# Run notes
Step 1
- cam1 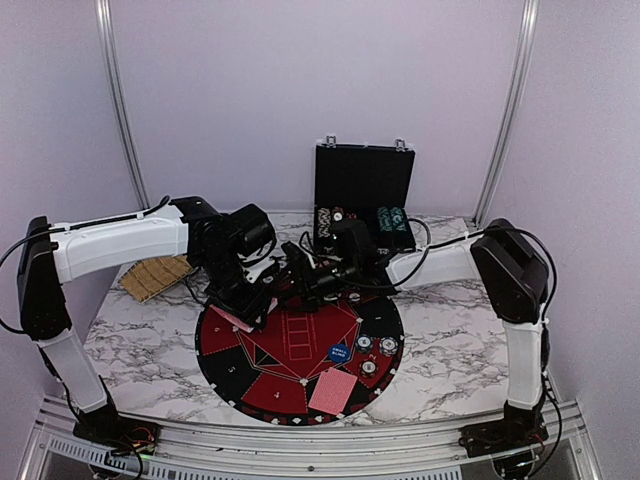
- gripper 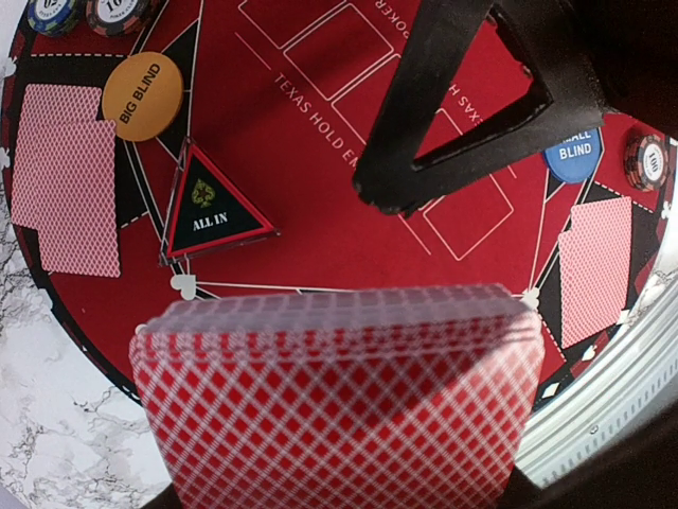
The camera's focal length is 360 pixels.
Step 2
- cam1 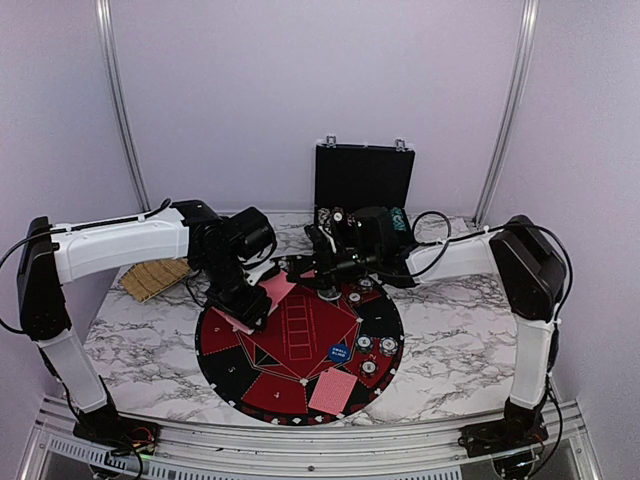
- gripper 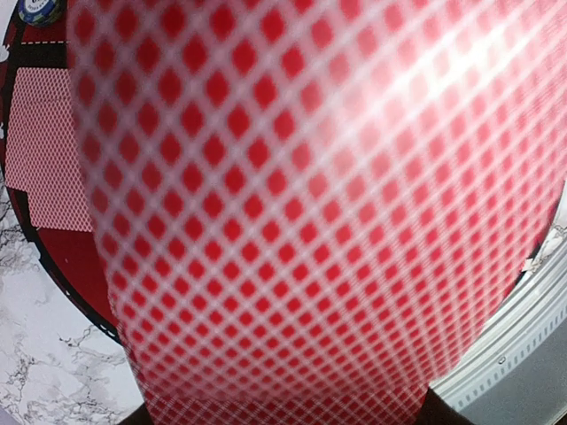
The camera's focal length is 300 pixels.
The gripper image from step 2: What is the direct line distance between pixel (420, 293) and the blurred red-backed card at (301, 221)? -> My estimate is 1.0 inches.
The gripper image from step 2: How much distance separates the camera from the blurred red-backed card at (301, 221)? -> About 1.6 inches.
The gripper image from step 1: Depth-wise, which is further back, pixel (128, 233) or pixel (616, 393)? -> The farther one is pixel (616, 393).
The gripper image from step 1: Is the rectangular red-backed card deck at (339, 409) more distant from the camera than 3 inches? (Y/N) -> N
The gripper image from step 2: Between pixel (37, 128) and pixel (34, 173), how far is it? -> Approximately 1.3 inches.
